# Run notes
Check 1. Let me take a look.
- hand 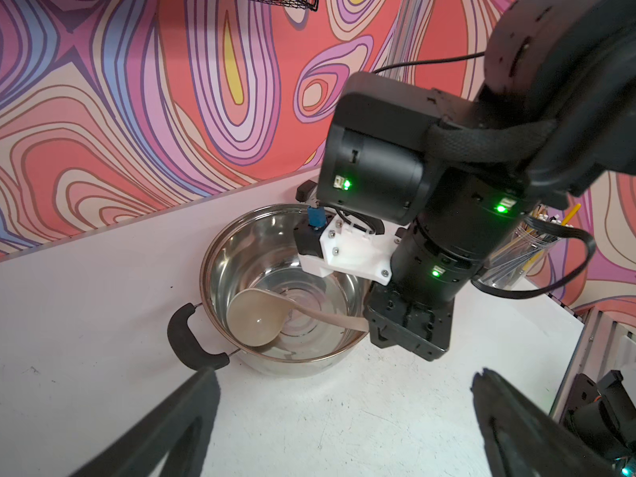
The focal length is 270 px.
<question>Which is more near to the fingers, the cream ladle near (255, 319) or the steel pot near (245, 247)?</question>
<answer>the cream ladle</answer>
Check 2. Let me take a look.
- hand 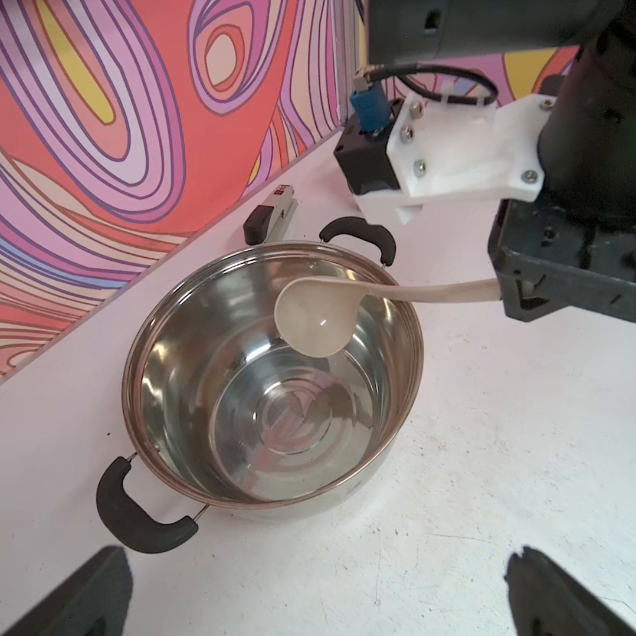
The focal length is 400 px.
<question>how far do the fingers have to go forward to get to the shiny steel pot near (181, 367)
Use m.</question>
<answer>about 0.287 meters</answer>
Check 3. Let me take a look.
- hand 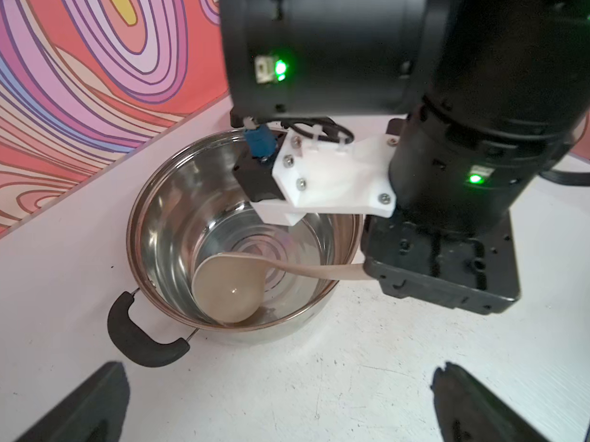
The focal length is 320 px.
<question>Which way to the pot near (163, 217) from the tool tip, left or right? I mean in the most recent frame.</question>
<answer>left</answer>
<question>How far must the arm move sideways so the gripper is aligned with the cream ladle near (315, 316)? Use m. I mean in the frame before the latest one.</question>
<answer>0.004 meters to the left</answer>
